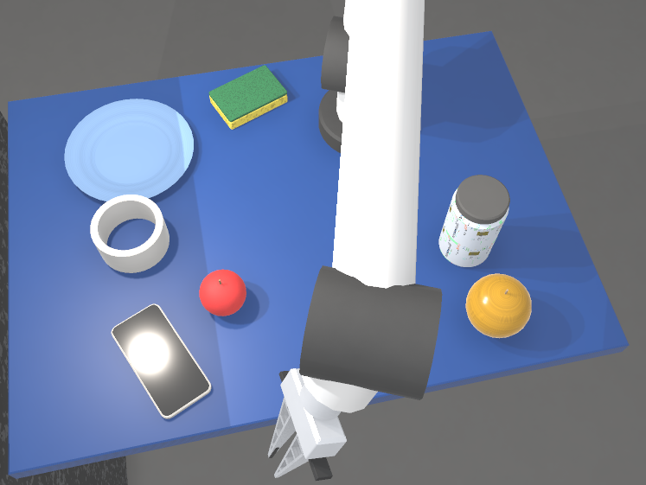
Which one's nearer, the sponge near (248, 97) or point (484, 351)? Answer: point (484, 351)
Which object, point (639, 308) or the phone near (161, 360), has more distance to the camera? Answer: point (639, 308)
Now find how far the jar near (474, 220) is from point (179, 40). Report lengths in mm. No need to be exact. Just the number. Answer: 1574
How far back from the lens is the plate near (129, 149), in mm? No need to be exact. Just the number. Answer: 1056
